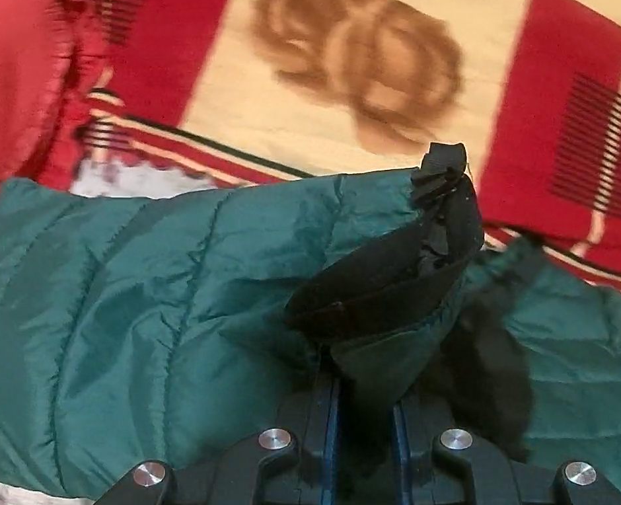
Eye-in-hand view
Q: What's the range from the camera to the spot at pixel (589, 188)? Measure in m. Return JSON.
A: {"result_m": 0.335}
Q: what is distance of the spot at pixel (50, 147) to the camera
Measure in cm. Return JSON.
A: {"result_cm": 35.3}
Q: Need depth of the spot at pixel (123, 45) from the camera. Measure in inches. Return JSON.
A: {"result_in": 13.0}
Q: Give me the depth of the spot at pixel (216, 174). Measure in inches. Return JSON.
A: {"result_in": 14.2}
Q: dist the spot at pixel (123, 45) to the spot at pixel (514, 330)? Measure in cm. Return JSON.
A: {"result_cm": 44.9}
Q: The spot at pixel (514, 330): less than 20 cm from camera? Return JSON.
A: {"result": false}
